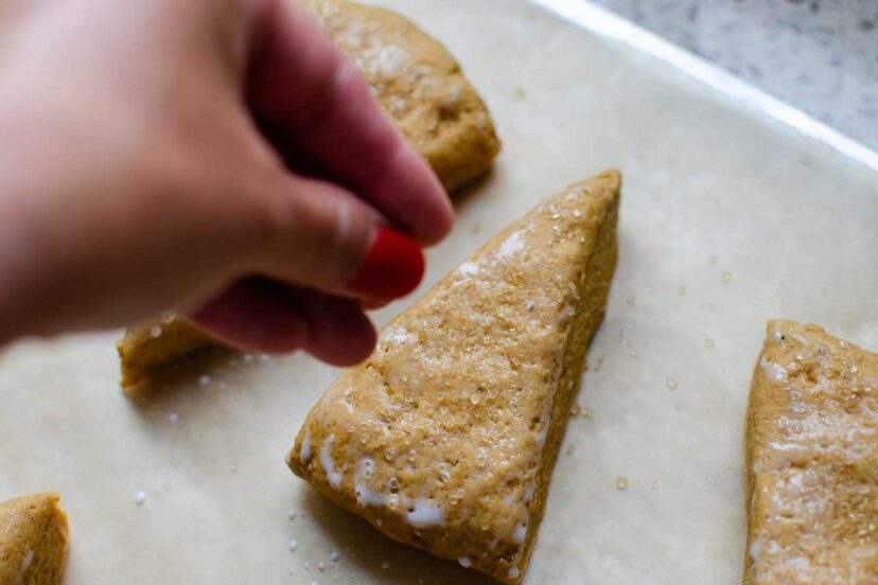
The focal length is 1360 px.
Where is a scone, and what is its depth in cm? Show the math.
Position in the image: (474, 390)
Opposite edges: (383, 530), (611, 172)
Apparent size = sqrt((611 - 383)^2 + (530 - 172)^2) = 424 px
True size: about 8.8 cm
Distance from the camera = focal length * true size / apparent size = 1360 * 8.8 / 424 = 28.2 cm
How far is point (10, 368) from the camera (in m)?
0.305
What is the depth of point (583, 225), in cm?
29.2
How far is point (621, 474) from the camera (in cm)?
29.1
